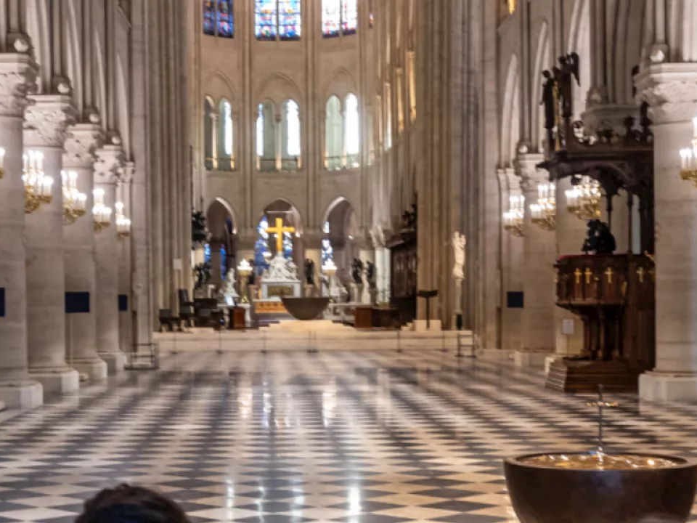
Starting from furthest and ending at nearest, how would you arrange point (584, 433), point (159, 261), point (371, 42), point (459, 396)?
point (371, 42) → point (159, 261) → point (459, 396) → point (584, 433)

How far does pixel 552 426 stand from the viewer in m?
16.0

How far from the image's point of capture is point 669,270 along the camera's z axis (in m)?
19.6

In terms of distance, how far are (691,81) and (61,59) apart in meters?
10.4

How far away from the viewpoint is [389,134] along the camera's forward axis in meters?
60.9

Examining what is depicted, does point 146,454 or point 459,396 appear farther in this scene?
point 459,396

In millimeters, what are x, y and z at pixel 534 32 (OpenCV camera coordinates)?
(4173, -5133, 30236)

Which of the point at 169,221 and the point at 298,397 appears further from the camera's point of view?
the point at 169,221

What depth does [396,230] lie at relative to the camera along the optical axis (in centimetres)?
5538

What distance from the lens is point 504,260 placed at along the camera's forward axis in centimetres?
3317

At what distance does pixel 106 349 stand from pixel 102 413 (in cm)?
1099

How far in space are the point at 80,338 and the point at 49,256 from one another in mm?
3842

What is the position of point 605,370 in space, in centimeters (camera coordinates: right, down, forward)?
(416, 177, 2186)

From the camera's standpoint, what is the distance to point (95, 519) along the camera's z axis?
2.13 m

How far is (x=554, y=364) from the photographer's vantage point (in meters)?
23.0

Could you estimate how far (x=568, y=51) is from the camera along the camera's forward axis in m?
26.5

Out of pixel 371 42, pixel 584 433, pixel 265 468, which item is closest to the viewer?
pixel 265 468

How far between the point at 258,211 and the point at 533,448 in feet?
197

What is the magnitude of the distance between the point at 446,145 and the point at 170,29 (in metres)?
10.5

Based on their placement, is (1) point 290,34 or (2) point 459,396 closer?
(2) point 459,396

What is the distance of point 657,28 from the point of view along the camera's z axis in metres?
19.3

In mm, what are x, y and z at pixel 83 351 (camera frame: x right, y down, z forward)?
(-5114, 1743, 26225)

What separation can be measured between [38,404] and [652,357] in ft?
32.2
